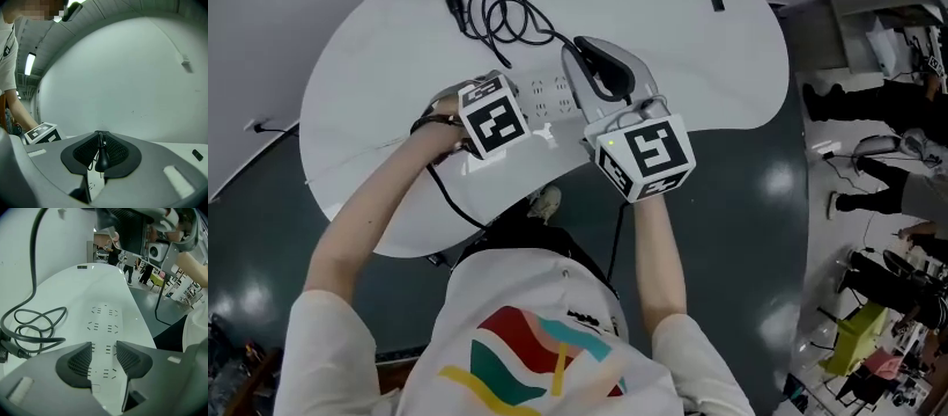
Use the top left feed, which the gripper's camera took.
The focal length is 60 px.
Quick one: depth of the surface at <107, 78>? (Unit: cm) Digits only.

49.7

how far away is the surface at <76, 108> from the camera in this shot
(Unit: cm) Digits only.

62.5

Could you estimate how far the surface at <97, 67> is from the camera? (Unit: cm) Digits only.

54.3

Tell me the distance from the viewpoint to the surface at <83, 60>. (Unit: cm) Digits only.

63.4

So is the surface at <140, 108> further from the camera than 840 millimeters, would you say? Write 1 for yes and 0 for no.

0

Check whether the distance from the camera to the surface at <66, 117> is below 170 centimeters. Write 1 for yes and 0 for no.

1

